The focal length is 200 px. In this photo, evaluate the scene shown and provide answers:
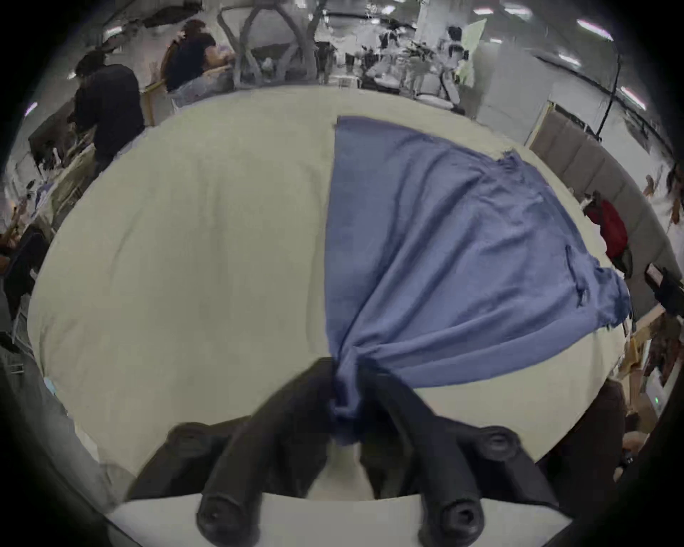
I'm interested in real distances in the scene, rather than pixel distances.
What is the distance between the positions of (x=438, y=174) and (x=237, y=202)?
256mm

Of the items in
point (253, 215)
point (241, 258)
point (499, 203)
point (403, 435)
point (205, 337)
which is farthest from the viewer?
point (499, 203)

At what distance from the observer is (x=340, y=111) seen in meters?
0.378

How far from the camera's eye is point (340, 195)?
19.8cm

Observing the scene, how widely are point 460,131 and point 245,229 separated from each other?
2.133 ft

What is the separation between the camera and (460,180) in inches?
9.32

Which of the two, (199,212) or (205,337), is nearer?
(205,337)

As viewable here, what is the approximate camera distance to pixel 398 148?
27.5cm

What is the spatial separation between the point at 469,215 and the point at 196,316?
280 mm

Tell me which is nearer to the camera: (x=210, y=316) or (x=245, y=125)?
(x=210, y=316)

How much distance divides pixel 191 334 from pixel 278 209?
0.432 feet

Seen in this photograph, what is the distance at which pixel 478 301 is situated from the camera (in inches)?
6.20

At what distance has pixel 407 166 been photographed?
0.809 ft

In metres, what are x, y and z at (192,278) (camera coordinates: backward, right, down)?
(-0.135, -0.121, 0.003)

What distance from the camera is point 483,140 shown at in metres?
0.454

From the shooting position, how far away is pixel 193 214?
0.561 ft

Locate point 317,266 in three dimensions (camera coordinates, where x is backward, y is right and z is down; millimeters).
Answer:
(-154, -19, -6)

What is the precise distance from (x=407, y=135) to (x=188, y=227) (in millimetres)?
373

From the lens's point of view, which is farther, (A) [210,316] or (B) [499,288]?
(B) [499,288]

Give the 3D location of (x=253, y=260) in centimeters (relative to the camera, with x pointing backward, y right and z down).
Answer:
(-14.9, -6.9, -1.1)

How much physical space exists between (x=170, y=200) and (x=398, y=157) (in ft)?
1.034

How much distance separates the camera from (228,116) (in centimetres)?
36.6

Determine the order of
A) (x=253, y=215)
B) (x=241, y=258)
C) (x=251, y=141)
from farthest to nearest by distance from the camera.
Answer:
(x=251, y=141) → (x=253, y=215) → (x=241, y=258)
